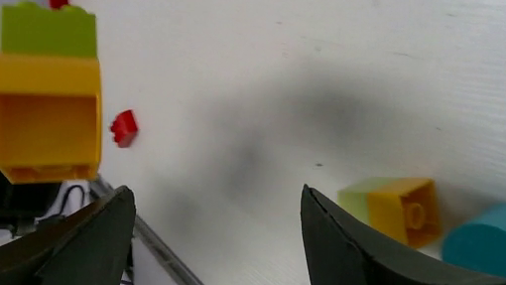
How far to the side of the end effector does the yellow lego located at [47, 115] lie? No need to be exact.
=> Just about 5 cm left.
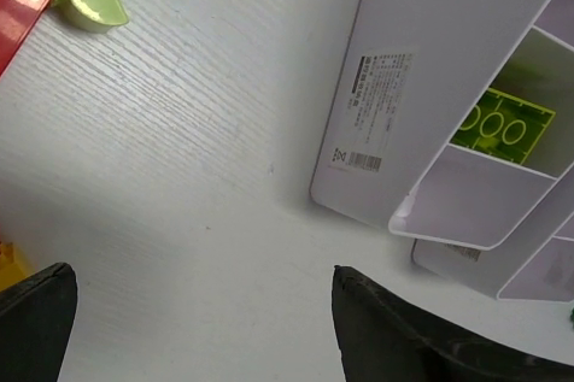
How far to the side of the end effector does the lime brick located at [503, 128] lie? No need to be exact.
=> Just about 15 cm right.
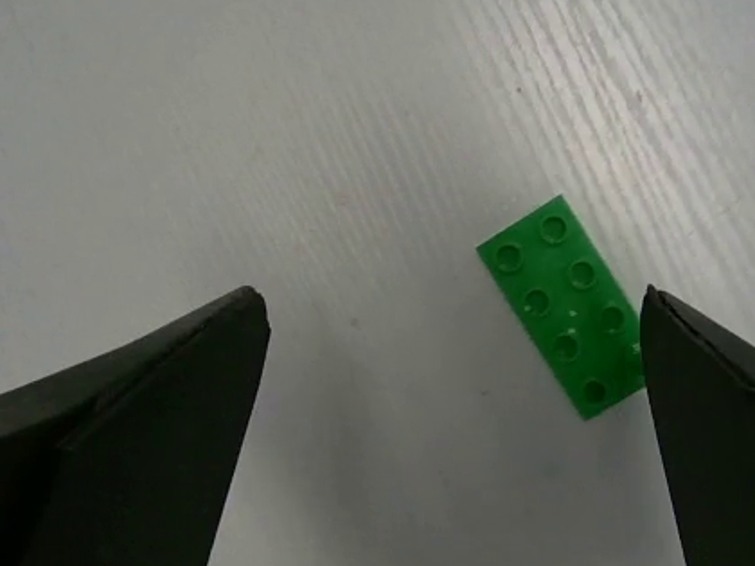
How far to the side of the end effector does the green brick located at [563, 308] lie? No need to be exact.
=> Just about 3 cm right.
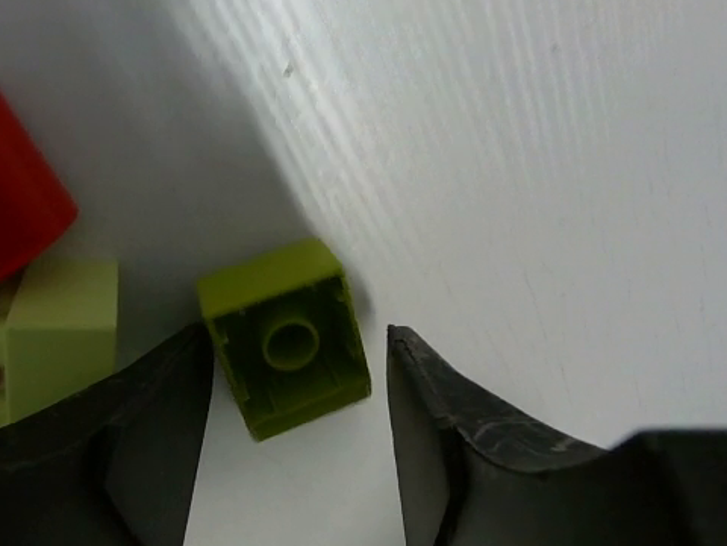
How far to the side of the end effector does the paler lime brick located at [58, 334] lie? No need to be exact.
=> Just about 4 cm left.
